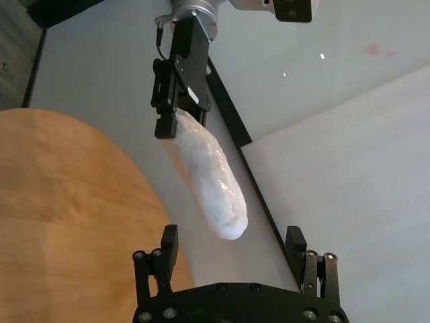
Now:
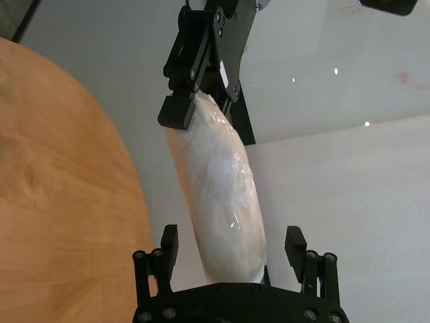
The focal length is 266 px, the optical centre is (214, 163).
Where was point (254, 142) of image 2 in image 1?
[251, 141]
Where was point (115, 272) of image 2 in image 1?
hidden
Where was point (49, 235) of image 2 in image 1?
[98, 245]
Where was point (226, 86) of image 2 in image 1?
[197, 102]
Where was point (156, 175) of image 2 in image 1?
[172, 190]
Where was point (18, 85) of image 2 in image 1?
[52, 139]
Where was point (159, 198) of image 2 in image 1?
[179, 210]
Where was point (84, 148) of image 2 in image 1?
[107, 177]
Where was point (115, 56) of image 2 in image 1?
[113, 97]
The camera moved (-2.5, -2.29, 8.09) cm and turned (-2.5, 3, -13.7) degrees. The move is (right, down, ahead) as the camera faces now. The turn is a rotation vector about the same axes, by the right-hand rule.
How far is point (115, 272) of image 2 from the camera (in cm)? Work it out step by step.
Match in image 1: hidden, so can't triangulate
Depth ≈ 42.2 cm
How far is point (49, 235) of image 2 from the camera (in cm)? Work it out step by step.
Match in image 1: (98, 245)
Lens distortion: small
Without the rotation = (98, 245) rotated by (2.5, -3, 13.7) degrees = (67, 203)
Shift in y = 203 - 235 = -32 px
Pixels from centre = 203 - 163 = 40 px
Depth = (focal length × move down - pixels from centre × move ahead) / shift = (266 × (-2.29) - 40 × 8.09) / (-32) = (-609.14 - 323.6) / (-32) = -932.74 / (-32) = 29.1 cm
